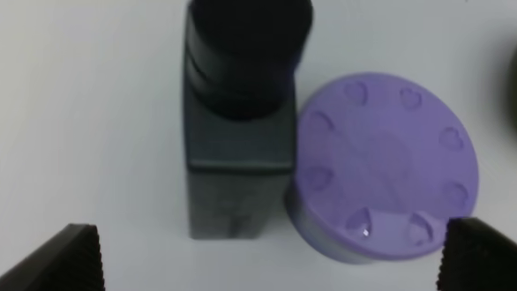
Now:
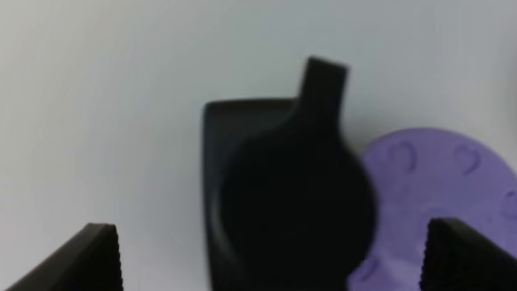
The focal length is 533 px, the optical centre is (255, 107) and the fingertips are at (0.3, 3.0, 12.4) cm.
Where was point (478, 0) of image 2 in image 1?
[432, 7]
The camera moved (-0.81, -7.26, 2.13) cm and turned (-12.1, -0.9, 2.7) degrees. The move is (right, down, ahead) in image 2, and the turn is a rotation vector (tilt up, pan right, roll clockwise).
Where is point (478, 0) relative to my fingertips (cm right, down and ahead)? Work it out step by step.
Match in image 1: (432, 7)
Lens distortion: small
Without the rotation = (432, 7) rotated by (12.1, 0.9, -2.7) degrees = (446, -126)
Shift in y = -126 - 0 = -126 px
Pixels from centre = -126 - 107 = -233 px
Depth = (focal length × move down - pixels from centre × move ahead) / shift = (533 × (-7.26) - (-233) × 2.13) / (-126) = (-3869.58 - (-496.29)) / (-126) = -3373.29 / (-126) = 26.8 cm
Right of the camera ≈ 11.0 cm
Down from the camera ≈ -5.3 cm
Offset = (right, down, depth) - fingertips = (11.0, -5.3, 26.8) - (0.3, 3.0, 12.4) = (10.7, -8.3, 14.4) cm
Would the fingertips close on that exact spot? no
